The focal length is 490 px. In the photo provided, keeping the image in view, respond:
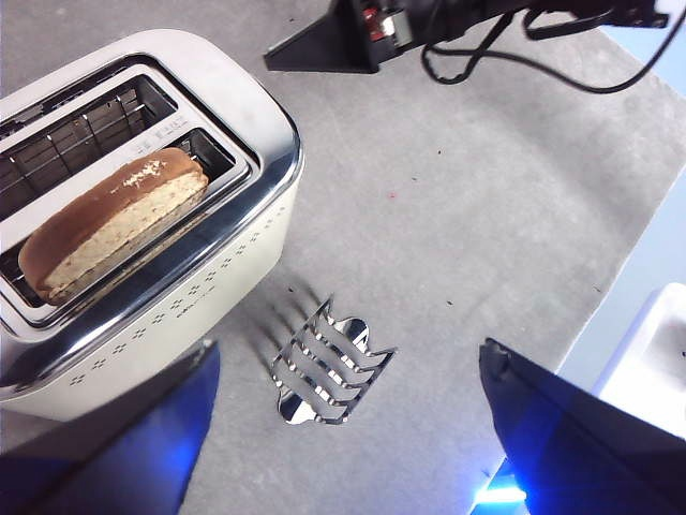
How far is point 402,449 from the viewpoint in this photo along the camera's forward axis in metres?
0.445

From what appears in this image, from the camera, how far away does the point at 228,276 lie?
0.355 m

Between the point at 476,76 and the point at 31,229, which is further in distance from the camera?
the point at 476,76

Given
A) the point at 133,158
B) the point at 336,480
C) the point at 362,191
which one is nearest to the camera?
the point at 133,158

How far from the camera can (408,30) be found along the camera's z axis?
0.351 metres

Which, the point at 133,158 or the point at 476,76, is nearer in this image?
the point at 133,158

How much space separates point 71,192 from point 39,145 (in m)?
0.045

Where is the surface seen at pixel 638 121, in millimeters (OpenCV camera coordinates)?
(394, -187, 671)

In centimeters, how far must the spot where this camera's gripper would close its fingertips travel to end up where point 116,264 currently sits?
18.3

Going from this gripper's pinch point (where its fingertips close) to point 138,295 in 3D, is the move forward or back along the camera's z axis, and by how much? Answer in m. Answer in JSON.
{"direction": "forward", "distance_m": 0.135}

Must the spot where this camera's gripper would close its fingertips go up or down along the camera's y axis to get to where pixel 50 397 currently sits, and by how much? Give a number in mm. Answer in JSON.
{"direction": "down", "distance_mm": 51}

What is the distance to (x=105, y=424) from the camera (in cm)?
8.7

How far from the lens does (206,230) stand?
290 mm

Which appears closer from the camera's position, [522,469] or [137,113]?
[522,469]

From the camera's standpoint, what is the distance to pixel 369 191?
21.35 inches

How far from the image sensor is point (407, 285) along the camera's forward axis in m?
0.508

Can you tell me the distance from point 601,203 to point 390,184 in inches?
10.61

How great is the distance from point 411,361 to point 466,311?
8.3 cm

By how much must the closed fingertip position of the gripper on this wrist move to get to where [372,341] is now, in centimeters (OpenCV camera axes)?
(2.1, 5.5, 34.4)

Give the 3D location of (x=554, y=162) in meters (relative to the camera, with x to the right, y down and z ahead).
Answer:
(0.255, -0.120, 0.613)

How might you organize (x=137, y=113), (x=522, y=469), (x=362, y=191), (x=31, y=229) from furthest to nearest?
(x=362, y=191) → (x=137, y=113) → (x=31, y=229) → (x=522, y=469)

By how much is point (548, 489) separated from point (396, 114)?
1.782 ft

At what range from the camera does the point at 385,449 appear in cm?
44.2

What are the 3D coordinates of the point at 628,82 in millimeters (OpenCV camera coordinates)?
(395, -251, 695)

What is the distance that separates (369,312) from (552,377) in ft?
1.260

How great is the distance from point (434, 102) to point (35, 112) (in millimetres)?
444

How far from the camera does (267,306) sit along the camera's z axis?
469mm
